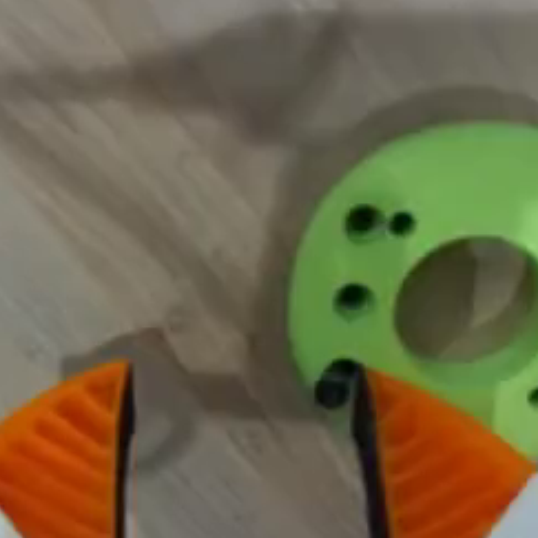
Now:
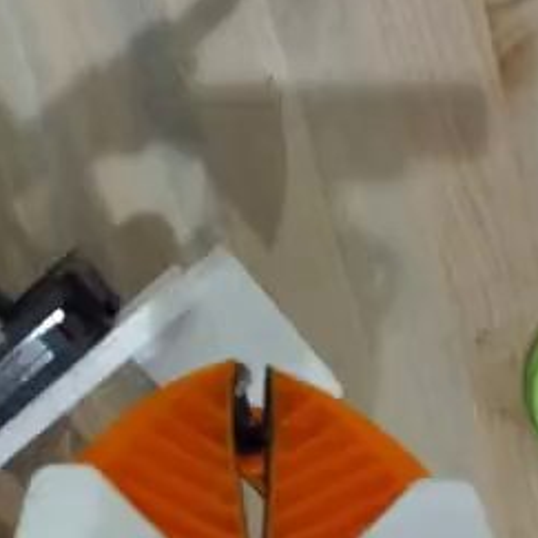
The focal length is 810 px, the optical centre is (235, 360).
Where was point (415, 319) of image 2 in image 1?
[51, 326]
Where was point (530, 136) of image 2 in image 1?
out of view
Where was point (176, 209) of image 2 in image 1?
out of view
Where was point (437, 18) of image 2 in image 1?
out of view
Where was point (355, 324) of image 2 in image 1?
out of view
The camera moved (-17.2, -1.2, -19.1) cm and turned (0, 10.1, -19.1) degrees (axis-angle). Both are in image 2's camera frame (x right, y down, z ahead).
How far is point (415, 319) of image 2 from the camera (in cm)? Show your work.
In image 1: (51, 326)
Lens distortion: small
With the camera's turn undone = (51, 326) rotated by (0, -10.1, 19.1) degrees = (-81, 238)
Parallax in x = -81 − 415 = -496 px
Pixels from centre = -81 − 235 = -316 px
Depth = (focal length × move right − pixels from centre × move ahead) / parallax = (810 × (-17.2) − (-316) × (-19.1)) / (-496) = (-13932 − 6035.6) / (-496) = -19967.6 / (-496) = 40.3 cm
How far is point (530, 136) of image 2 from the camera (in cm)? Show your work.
In image 1: out of view, so can't triangulate
Estimated depth ≈ 37.6 cm
